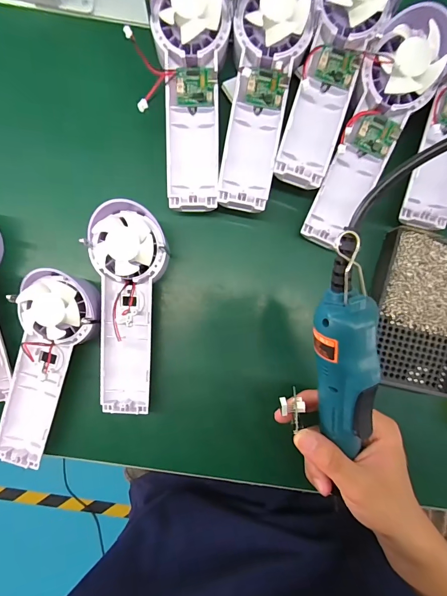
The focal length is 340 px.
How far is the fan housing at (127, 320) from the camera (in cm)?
30.1
